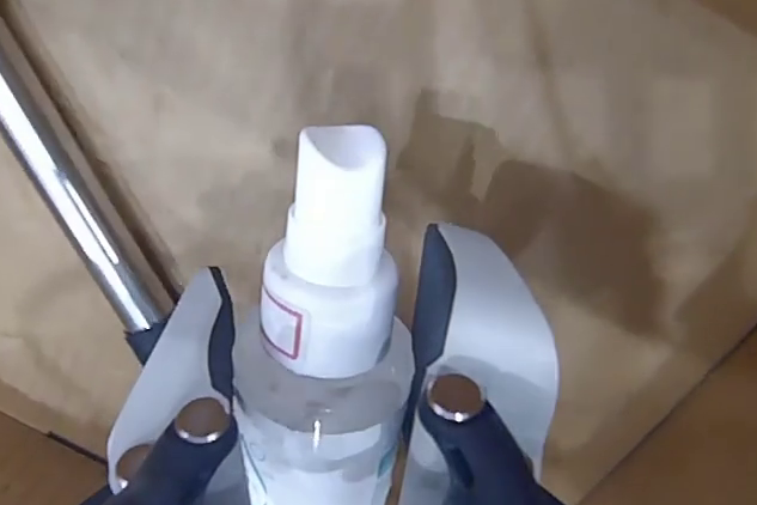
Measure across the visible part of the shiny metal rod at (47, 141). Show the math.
Actual size ≈ 1.5 cm
Opposite edges: (19, 159), (69, 129)
Size in the image = √((69 - 19)² + (159 - 129)²) = 58 px
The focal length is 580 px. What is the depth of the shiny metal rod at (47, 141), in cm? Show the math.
Depth = focal length × actual size / size in the image = 580 × 1.5 / 58 = 15.0 cm
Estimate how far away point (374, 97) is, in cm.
14.6
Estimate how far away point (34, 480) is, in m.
0.199
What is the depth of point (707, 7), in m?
0.126
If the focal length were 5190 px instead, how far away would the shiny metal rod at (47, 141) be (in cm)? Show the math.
Depth = focal length × actual size / size in the image = 5190 × 1.5 / 58 = 134.2 cm
